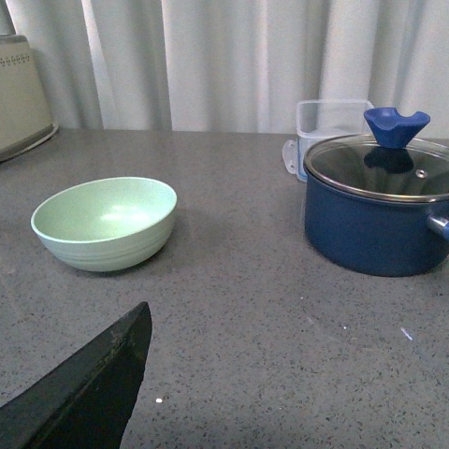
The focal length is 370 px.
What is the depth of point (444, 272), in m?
0.37
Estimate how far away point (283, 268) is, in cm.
37.4
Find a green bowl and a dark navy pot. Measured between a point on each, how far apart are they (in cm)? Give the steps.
Green bowl: at (107, 223), depth ≈ 42.4 cm
Dark navy pot: at (388, 210), depth ≈ 31.6 cm
Gap in the image plane ≈ 28.6 cm
Depth gap = 42.4 − 31.6 = 10.8 cm
Straight-line distance = √(gap in the image plane² + depth gap²) = √(28.6² + 10.8²) = 30.6 cm
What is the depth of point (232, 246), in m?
0.41
